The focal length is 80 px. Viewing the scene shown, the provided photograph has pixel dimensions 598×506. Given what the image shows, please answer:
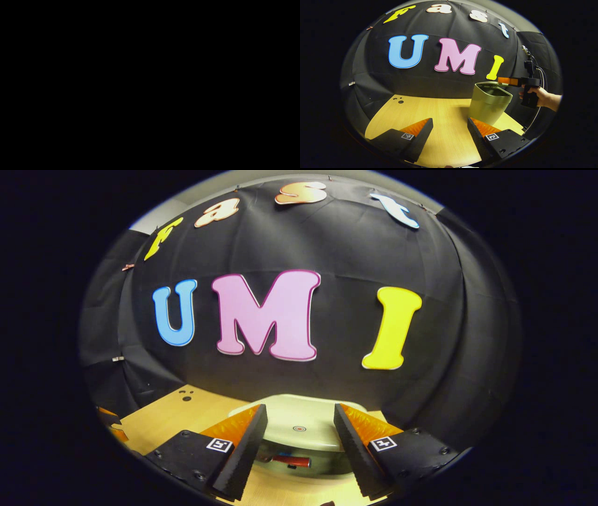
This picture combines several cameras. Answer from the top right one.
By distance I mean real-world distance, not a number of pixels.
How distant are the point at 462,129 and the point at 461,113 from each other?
17.4cm

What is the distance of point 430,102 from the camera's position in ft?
2.082

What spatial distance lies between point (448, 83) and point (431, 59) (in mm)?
270

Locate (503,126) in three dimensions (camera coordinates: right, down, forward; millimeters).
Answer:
(400, 337, 355)

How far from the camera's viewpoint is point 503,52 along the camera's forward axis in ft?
1.769

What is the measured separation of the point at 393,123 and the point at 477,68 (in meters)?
0.780

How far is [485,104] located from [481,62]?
1.411 feet

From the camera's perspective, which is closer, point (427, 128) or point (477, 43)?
point (427, 128)

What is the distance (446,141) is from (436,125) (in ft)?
0.461

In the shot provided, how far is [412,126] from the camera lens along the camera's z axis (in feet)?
0.327

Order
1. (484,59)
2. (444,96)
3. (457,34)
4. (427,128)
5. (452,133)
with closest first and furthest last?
(427,128) < (452,133) < (457,34) < (484,59) < (444,96)

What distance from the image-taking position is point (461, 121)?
44.0 centimetres

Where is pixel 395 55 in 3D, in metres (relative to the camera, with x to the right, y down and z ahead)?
(-0.399, -0.255, 0.412)

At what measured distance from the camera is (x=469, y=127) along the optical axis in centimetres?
12.4

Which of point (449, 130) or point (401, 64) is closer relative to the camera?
point (449, 130)

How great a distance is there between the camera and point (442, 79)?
1.966 ft

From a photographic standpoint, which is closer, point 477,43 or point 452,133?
point 452,133

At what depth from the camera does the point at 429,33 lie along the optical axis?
404mm

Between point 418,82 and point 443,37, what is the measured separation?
0.447 m

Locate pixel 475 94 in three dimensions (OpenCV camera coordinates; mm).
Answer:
(151, 55, 399)

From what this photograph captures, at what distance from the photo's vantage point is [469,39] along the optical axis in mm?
469

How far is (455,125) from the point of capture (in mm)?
404

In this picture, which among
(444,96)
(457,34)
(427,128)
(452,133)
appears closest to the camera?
(427,128)
